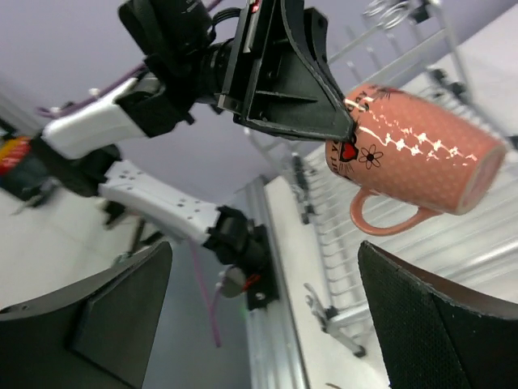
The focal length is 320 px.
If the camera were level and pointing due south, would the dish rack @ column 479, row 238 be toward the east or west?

west

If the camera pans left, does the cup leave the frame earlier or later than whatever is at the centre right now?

earlier

